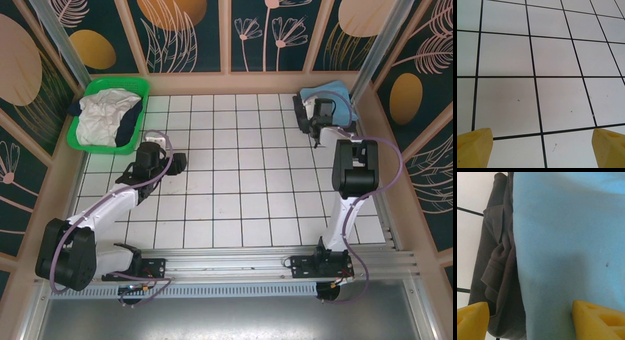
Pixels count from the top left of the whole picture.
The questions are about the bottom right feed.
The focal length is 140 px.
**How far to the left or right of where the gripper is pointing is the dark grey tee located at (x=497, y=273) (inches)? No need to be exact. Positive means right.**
-1

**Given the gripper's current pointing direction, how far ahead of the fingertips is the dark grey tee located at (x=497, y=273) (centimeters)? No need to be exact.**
4

